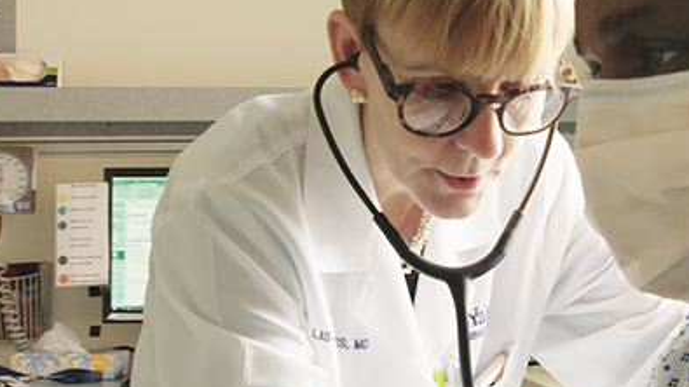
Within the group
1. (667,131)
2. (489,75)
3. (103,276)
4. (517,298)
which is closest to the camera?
(667,131)

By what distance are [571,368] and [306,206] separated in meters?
0.46

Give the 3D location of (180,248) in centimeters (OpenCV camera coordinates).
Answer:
(-17, 6, 107)

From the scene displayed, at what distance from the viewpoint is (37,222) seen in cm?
301

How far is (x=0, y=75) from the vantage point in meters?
2.76

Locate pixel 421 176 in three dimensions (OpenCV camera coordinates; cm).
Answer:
(9, -2, 110)

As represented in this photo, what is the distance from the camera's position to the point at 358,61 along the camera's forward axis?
1.13 meters

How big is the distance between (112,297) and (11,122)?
0.56 meters

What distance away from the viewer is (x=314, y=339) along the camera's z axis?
1.12m

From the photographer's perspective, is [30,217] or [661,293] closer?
[661,293]

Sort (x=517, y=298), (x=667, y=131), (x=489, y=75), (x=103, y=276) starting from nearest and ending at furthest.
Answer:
(x=667, y=131), (x=489, y=75), (x=517, y=298), (x=103, y=276)

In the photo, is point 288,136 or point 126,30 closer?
point 288,136

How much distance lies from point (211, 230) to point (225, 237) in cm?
2

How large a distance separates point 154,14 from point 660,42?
2.57m

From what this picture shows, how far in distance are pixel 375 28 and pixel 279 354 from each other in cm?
36

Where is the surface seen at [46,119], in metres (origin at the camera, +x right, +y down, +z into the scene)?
(-0.78, -0.19, 2.71)

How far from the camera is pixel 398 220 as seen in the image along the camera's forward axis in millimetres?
1274

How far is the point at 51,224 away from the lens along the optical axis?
3014mm

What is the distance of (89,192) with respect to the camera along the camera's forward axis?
9.55 feet

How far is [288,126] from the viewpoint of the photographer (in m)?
1.19

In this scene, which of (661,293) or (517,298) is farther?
(517,298)

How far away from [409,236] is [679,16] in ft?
2.31

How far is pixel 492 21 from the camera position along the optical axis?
0.99 meters
